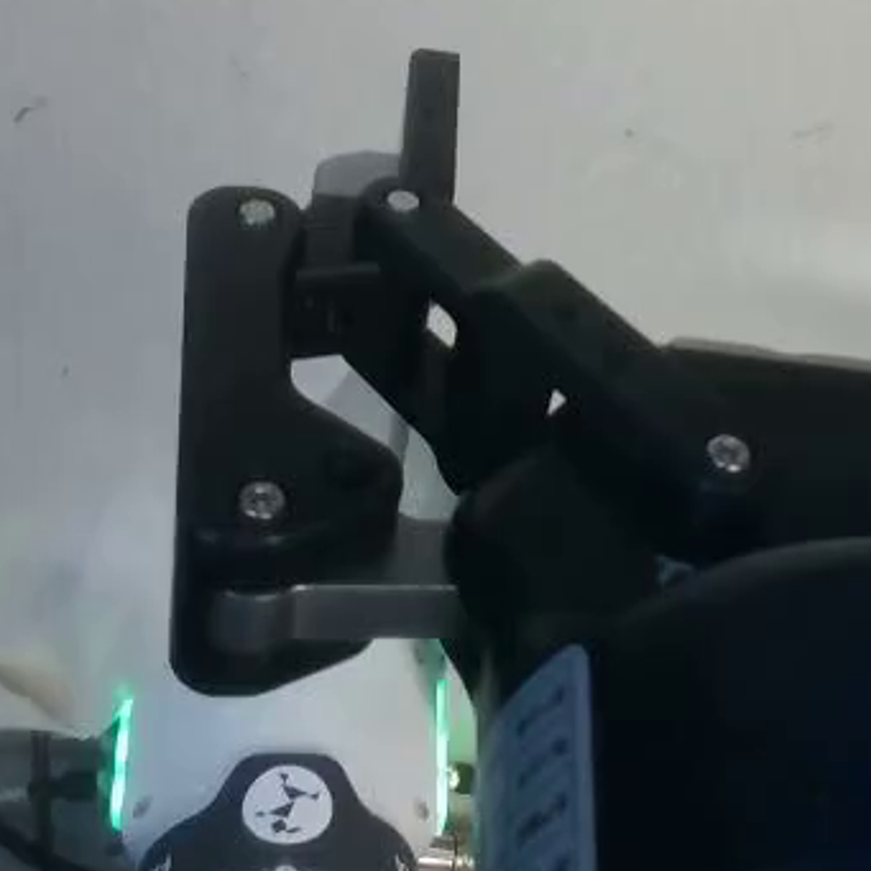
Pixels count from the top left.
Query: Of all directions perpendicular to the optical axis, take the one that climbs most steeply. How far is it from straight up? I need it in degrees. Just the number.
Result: 48
